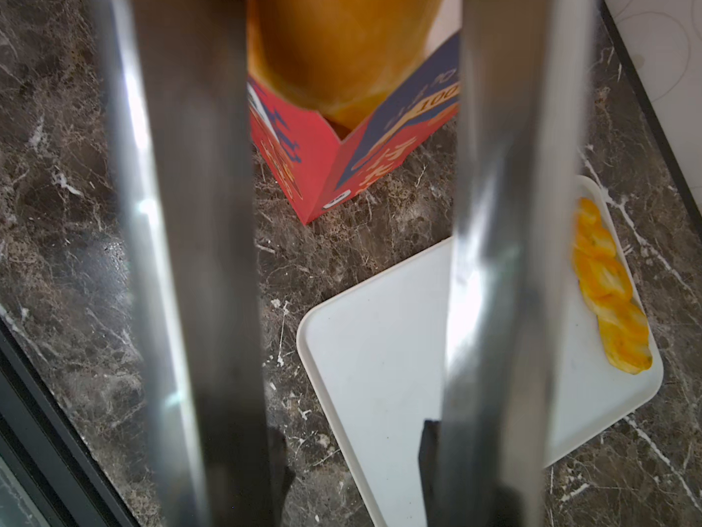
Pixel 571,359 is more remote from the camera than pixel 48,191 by 82 millimeters.
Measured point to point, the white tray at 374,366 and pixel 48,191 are 353 millimeters apart.
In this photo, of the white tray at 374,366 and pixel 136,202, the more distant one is the white tray at 374,366.
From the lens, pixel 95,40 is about 309 millimeters away.
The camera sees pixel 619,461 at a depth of 414 millimeters.
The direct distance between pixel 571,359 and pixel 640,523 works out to 224 millimeters.
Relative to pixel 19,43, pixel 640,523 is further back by 122 millimeters.
